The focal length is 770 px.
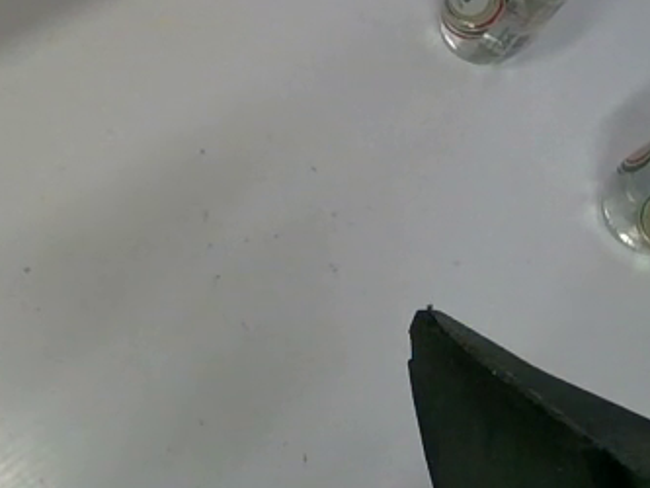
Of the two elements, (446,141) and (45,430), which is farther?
(446,141)

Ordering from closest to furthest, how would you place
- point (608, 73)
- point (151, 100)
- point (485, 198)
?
point (151, 100), point (485, 198), point (608, 73)

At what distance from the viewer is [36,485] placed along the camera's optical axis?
36.4 centimetres

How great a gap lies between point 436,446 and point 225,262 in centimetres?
30.5

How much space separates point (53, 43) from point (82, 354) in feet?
0.65

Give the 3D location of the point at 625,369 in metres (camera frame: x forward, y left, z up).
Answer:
(0.465, -0.170, -0.072)

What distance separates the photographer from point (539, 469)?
0.308 feet

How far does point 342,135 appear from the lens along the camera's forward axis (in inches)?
18.83

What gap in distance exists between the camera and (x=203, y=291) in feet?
1.38

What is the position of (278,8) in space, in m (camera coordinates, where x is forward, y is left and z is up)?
(0.502, 0.032, 0.155)

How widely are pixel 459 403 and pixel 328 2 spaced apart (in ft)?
1.42

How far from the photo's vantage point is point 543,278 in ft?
1.56

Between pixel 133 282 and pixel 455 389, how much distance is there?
1.031 feet

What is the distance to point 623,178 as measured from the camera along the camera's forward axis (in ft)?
1.56

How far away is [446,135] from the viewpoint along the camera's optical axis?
496 mm

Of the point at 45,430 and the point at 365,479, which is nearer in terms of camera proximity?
the point at 45,430

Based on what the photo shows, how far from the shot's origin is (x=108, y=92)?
45.1cm

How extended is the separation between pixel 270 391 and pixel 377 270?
0.314 feet

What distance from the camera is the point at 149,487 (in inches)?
14.86

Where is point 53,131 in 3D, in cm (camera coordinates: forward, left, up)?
(43.3, 16.0, 6.6)

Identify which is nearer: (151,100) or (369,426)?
(369,426)

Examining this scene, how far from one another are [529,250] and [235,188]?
181 millimetres

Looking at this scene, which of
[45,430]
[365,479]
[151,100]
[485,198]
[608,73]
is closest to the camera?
[45,430]
